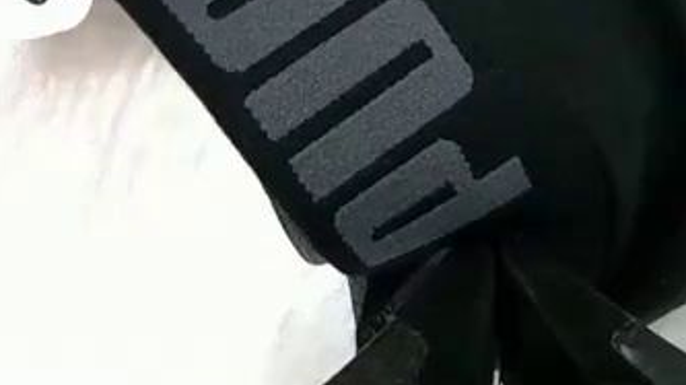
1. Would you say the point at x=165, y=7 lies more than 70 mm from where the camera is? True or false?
true
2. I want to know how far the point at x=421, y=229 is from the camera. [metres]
0.107 m
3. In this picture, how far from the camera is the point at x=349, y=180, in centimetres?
10.9 cm
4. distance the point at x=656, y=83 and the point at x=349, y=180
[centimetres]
5.6 cm
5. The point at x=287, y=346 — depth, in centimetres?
14.0 cm
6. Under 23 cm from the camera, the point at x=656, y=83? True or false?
true
